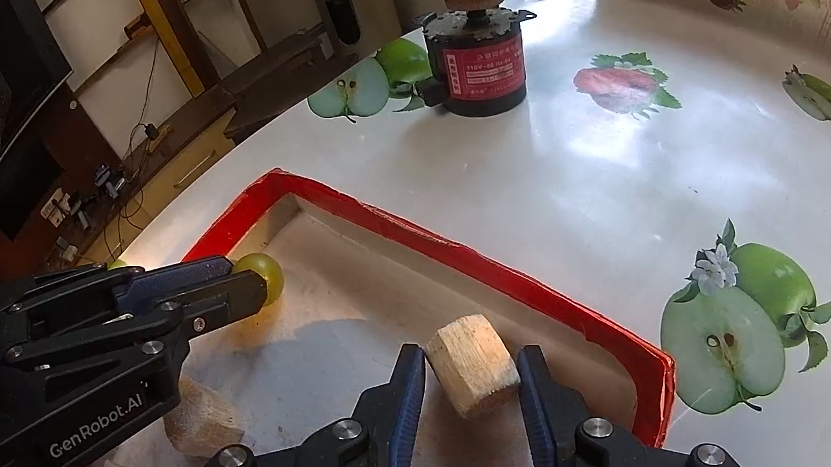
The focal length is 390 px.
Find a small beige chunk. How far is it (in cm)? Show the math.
Position in the image: (469, 358)
Edge pixels: (449, 323), (495, 406)
Span in the image = sqrt((495 - 449)^2 + (406 - 323)^2) = 95 px
True span ≈ 2.9 cm
Distance from the camera = focal length * true span / span in the image = 390 * 2.9 / 95 = 11.9 cm
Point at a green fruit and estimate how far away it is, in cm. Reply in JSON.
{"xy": [720, 338], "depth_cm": 12.7}
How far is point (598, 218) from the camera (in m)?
0.170
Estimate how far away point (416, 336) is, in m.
0.147
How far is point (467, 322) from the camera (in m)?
0.120
